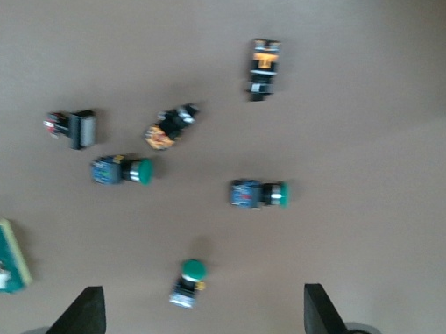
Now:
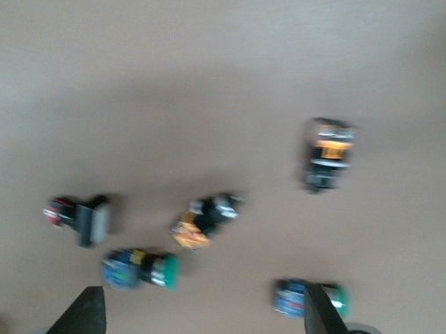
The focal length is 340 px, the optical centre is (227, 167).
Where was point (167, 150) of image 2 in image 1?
[138, 70]
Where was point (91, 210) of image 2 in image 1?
[80, 119]
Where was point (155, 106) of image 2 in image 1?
[126, 33]
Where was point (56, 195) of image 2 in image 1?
[53, 111]
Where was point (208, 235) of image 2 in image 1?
[172, 138]
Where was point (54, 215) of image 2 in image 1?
[52, 125]
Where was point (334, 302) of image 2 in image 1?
[275, 194]
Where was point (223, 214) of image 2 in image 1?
[185, 120]
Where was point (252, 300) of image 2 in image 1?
[214, 197]
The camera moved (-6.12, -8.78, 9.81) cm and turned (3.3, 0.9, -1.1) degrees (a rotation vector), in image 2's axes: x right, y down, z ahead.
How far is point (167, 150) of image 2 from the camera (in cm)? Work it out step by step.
Match in image 1: (138, 70)
Lens distortion: small
With the camera's turn undone = (138, 70) rotated by (-3.3, -0.9, 1.1) degrees = (135, 89)
Parallax in y = 89 - 150 = -61 px
Pixels from centre = 89 - 167 = -78 px
Depth = (focal length × move down - pixels from centre × move ahead) / parallax = (340 × (-8.78) - (-78) × 9.81) / (-61) = (-2985.2 - (-765.18)) / (-61) = -2220.02 / (-61) = 36.4 cm
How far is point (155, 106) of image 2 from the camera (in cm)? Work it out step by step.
Match in image 1: (126, 33)
Lens distortion: small
With the camera's turn undone = (126, 33) rotated by (-3.3, -0.9, 1.1) degrees = (125, 53)
Parallax in y = 53 - 106 = -53 px
Pixels from centre = 53 - 167 = -114 px
Depth = (focal length × move down - pixels from centre × move ahead) / parallax = (340 × (-8.78) - (-114) × 9.81) / (-53) = (-2985.2 - (-1118.34)) / (-53) = -1866.86 / (-53) = 35.2 cm
